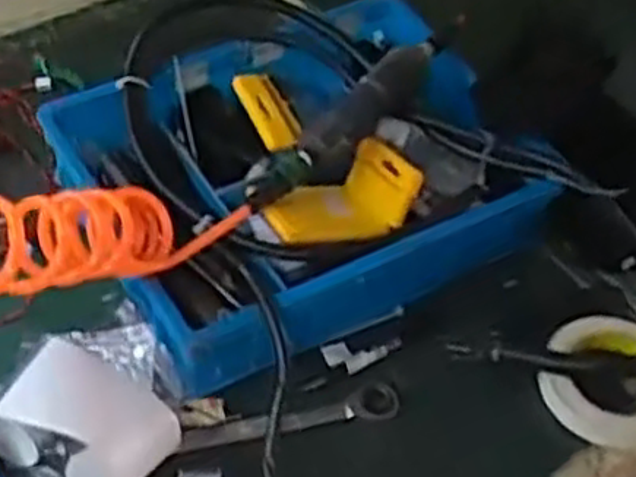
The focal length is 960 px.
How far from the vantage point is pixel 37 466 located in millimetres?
662

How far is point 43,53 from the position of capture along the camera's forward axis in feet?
3.133

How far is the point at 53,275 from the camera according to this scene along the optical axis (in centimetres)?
60.5

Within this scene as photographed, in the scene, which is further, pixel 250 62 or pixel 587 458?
pixel 250 62

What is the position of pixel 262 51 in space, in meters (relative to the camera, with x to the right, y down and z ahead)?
(-0.051, -0.171, 0.890)

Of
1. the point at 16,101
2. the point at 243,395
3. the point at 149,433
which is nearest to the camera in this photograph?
the point at 149,433

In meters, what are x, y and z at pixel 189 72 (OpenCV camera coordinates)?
(-0.114, -0.146, 0.851)

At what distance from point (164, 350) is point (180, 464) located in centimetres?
8.9

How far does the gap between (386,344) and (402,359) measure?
17 mm

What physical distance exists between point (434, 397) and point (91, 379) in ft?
0.863

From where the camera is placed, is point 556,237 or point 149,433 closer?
point 149,433

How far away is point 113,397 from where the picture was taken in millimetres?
662

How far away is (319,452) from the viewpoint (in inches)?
27.92

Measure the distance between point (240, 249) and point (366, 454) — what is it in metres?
0.182

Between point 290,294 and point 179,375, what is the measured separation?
4.10 inches

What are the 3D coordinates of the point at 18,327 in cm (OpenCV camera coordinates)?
(-24.0, 7.1, 75.4)

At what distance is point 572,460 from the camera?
732 mm

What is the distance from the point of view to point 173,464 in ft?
2.261

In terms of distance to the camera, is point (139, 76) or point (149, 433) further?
point (139, 76)

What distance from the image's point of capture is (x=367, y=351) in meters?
0.766

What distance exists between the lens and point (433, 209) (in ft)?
2.717

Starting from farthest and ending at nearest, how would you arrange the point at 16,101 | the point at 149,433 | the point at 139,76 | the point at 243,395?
1. the point at 16,101
2. the point at 139,76
3. the point at 243,395
4. the point at 149,433

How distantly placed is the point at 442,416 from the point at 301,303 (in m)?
0.138
